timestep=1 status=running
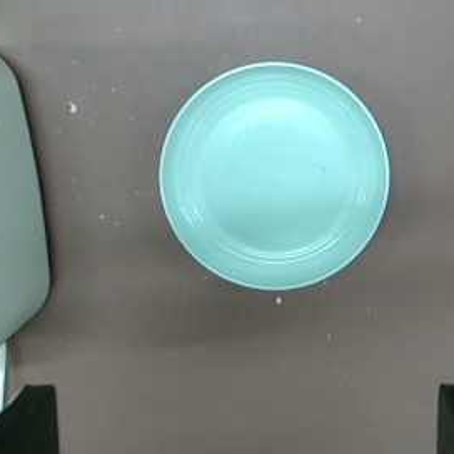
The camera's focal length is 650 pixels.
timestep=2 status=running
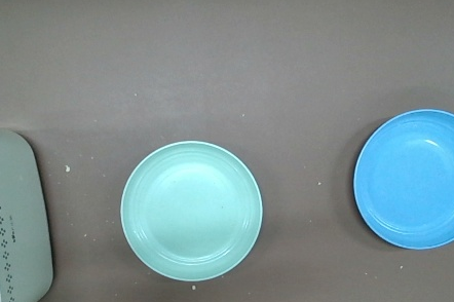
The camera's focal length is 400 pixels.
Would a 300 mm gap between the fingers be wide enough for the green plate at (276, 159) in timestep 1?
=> Yes.
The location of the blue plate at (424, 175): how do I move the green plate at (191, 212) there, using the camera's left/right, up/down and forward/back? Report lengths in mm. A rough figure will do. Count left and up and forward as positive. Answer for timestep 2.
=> -338, 55, -6
